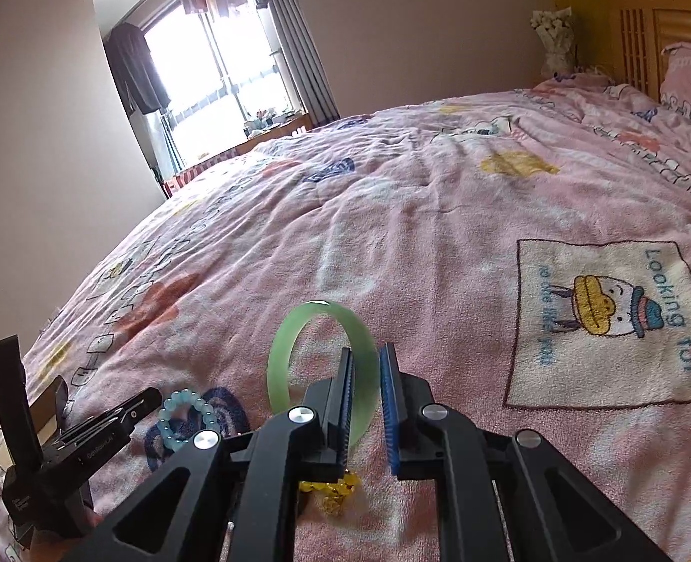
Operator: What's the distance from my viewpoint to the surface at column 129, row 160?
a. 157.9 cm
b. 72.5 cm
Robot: a.
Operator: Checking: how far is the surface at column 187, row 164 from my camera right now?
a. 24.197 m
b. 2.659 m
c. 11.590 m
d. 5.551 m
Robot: b.
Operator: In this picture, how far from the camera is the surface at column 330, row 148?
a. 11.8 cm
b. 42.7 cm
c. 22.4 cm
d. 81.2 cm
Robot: d.
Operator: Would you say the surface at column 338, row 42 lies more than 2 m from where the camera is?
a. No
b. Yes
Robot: a.
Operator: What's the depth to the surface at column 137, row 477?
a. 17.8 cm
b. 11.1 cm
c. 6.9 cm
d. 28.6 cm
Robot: a.
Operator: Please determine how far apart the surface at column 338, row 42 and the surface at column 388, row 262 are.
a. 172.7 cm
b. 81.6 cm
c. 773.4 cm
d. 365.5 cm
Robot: a.
